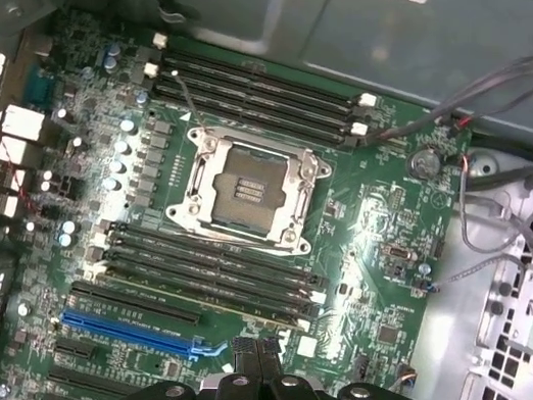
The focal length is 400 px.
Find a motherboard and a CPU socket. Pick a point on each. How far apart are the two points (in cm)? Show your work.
Motherboard: at (200, 202), depth ≈ 27.7 cm
CPU socket: at (247, 196), depth ≈ 27.9 cm
Gap across the image ≈ 3.3 cm
Depth gap = 27.9 − 27.7 = 0.2 cm
Total distance = √(gap across the image² + depth gap²) = √(3.3² + 0.2²) = 3.3 cm
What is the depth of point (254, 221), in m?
0.28
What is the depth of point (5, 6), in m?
0.20
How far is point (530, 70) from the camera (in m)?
0.19
